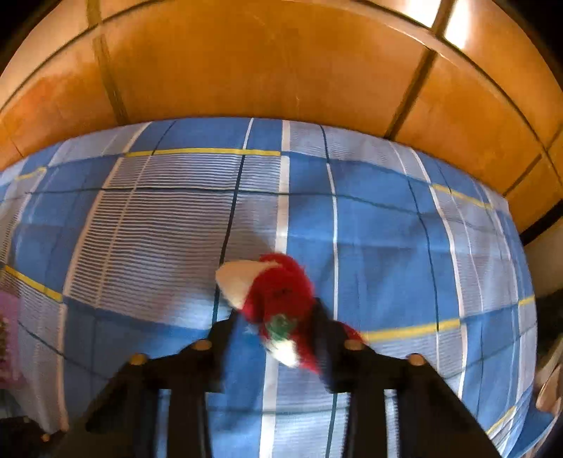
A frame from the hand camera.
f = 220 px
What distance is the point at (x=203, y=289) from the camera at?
0.131 metres

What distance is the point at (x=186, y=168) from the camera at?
0.171 metres

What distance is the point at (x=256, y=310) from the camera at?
0.103 metres

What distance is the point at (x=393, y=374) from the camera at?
0.062 metres

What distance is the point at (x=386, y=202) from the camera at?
0.177 metres

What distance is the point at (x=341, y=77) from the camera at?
0.180 metres

